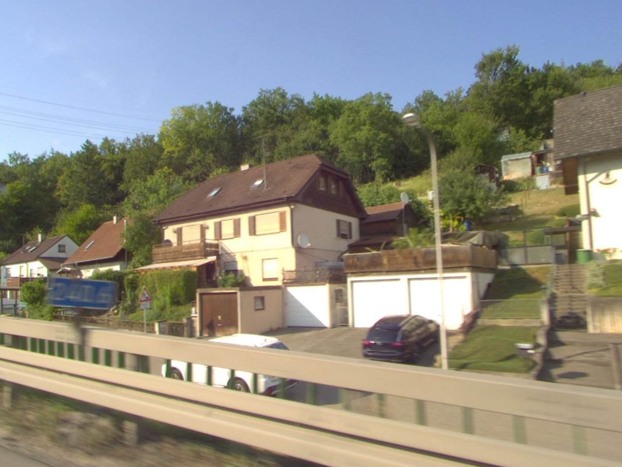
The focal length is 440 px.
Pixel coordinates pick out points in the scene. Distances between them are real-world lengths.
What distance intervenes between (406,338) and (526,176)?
127ft

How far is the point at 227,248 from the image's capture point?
29156 millimetres

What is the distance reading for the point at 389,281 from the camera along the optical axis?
72.4 ft

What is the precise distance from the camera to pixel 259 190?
29.2m

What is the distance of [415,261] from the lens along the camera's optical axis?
69.5 ft

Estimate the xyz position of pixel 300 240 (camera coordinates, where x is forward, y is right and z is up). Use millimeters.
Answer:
(26395, -670, -421)

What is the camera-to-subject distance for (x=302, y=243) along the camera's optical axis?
26490 mm

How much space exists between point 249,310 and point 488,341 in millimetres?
11408

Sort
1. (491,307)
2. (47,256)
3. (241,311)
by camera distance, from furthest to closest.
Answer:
(47,256)
(241,311)
(491,307)

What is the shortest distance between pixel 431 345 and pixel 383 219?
15.4 m

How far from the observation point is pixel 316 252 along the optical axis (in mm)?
28441

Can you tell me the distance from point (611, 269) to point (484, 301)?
6103 mm

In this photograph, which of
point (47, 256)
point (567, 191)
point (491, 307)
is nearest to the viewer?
point (491, 307)

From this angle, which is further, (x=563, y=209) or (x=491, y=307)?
(x=563, y=209)

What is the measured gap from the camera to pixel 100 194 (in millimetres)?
71368

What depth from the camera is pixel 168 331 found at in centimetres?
2324

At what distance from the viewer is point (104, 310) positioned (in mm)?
3886

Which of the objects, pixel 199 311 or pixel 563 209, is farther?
pixel 563 209

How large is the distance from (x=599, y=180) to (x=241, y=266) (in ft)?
67.2

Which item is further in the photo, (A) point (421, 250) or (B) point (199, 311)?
(B) point (199, 311)

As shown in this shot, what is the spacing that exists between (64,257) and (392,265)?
45.2 meters

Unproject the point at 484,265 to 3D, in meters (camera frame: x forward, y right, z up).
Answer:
(22.00, 8.32, -1.50)

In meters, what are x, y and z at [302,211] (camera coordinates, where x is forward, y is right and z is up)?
(27.36, -0.54, 1.30)
